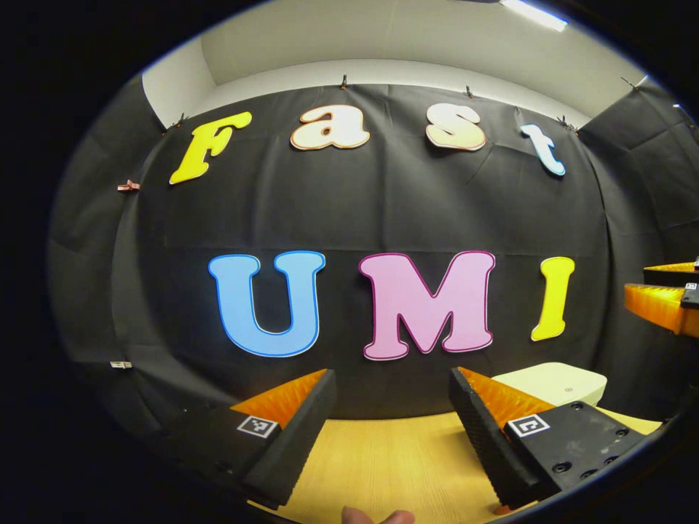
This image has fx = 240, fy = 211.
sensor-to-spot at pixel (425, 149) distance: 57 cm
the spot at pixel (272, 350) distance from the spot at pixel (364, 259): 36 cm
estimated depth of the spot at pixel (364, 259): 56 cm
